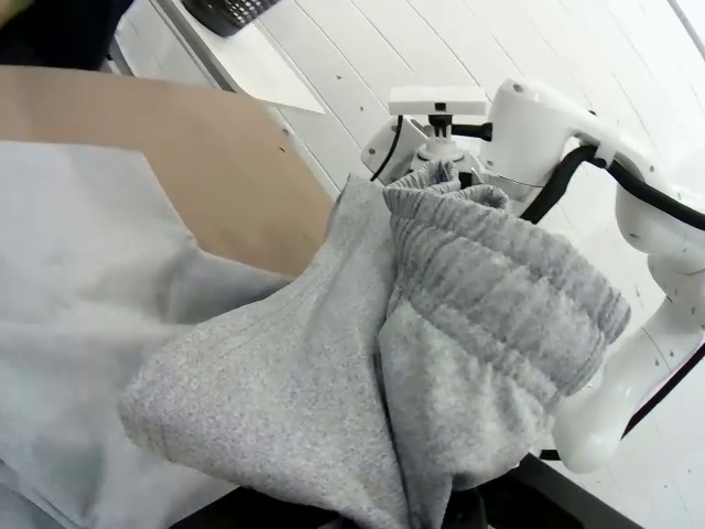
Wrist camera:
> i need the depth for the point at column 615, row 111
The point at column 615, row 111 has a depth from the camera of 56.0 inches.
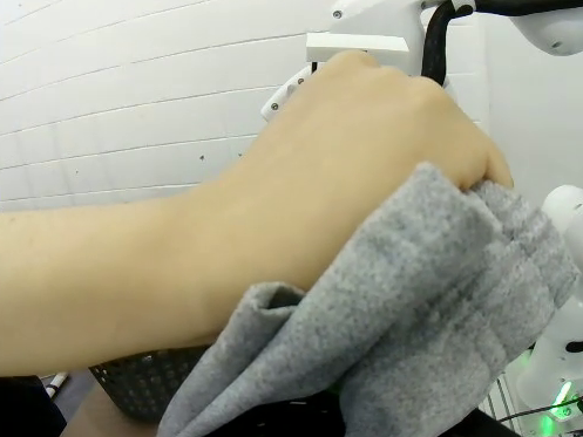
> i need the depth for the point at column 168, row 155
The point at column 168, row 155 has a depth from the camera of 69.6 inches.
